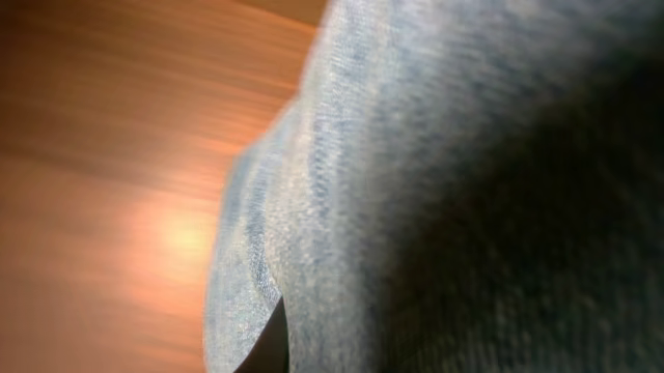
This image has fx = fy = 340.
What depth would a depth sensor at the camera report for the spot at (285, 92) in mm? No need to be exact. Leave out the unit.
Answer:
420
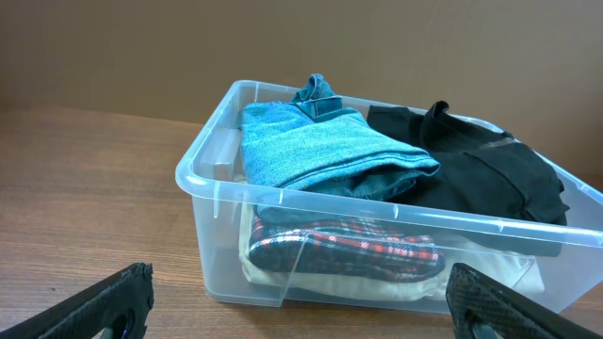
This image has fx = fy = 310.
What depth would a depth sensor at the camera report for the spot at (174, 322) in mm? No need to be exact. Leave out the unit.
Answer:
251
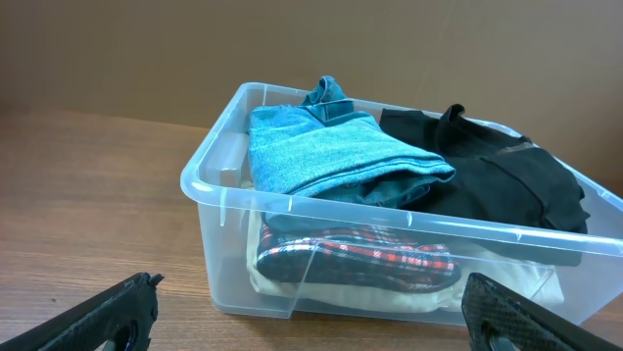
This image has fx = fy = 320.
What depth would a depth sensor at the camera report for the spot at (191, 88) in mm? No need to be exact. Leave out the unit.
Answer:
562
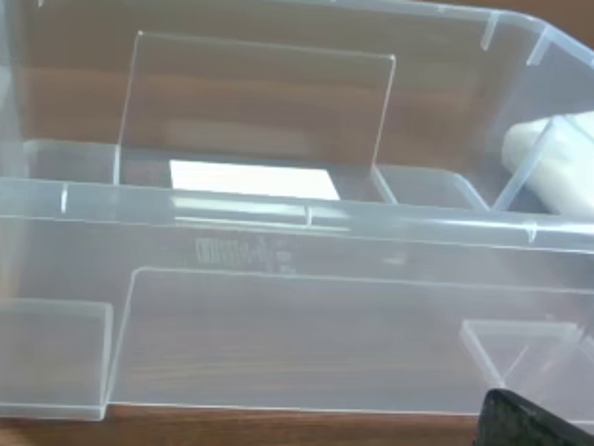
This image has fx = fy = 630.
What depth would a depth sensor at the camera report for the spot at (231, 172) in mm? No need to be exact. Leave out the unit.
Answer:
468
